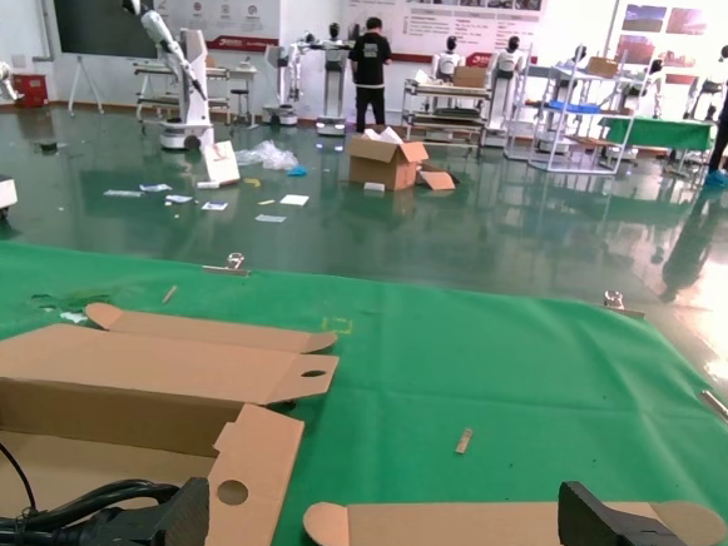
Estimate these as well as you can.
(1) Let me know the depth of the spot at (422, 415). I need it in metres.
Solution: 0.5 m.
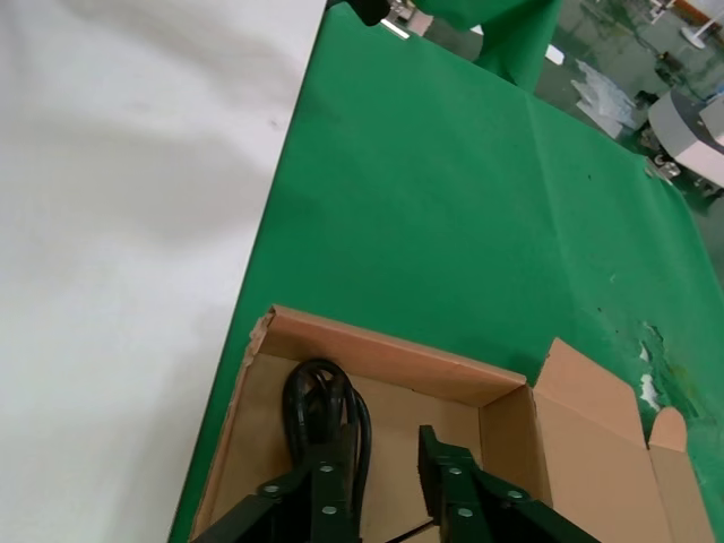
(2) Let me know the depth of the spot at (577, 233). I need it in metres.
Solution: 0.5 m.
